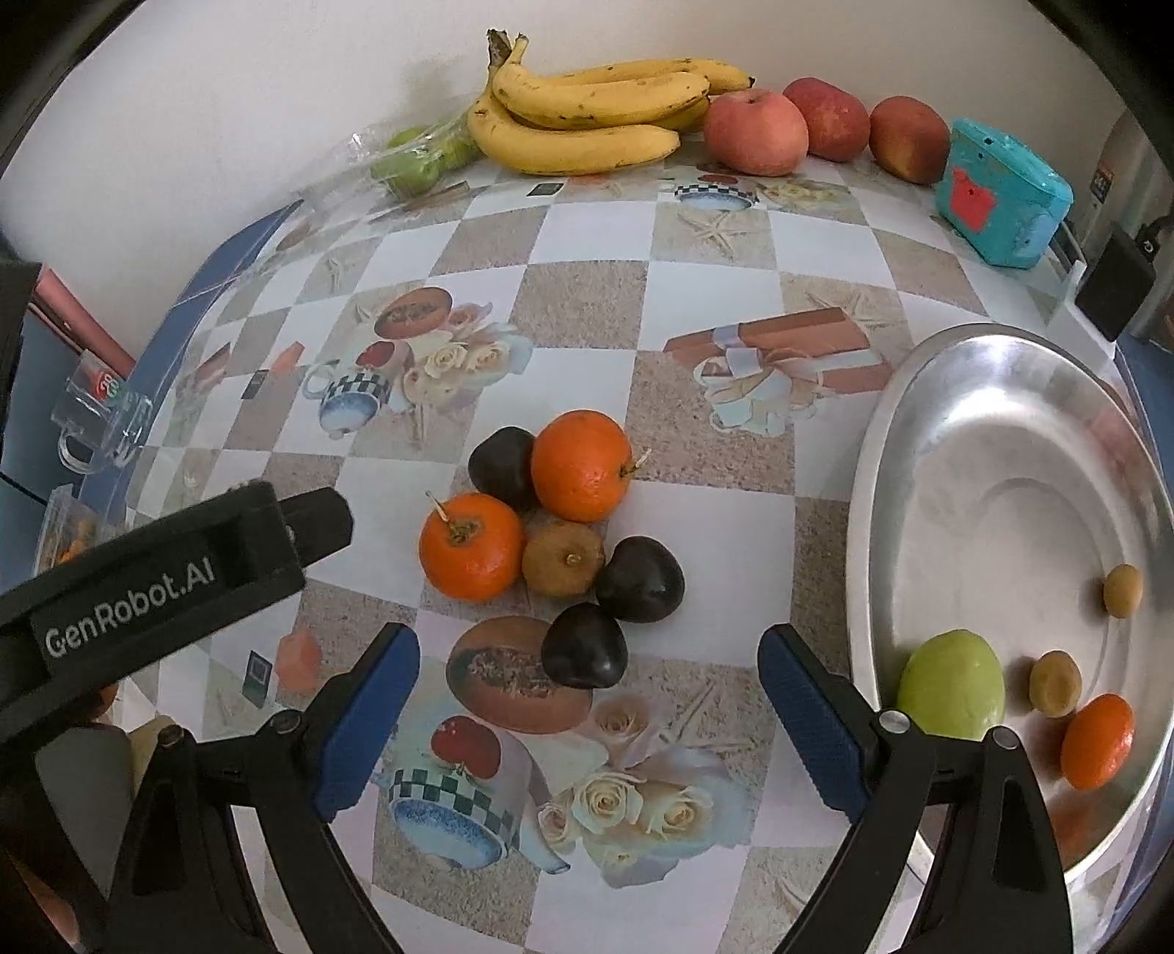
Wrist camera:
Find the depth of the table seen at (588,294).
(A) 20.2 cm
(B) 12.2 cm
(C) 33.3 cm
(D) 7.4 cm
(A) 20.2 cm

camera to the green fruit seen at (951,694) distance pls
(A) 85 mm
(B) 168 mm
(A) 85 mm

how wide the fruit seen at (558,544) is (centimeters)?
2.5 cm.

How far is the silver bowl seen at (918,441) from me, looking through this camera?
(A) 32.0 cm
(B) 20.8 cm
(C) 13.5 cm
(C) 13.5 cm

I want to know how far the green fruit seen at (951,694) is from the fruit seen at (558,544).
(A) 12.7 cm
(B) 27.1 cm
(A) 12.7 cm

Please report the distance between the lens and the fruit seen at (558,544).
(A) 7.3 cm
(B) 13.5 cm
(B) 13.5 cm

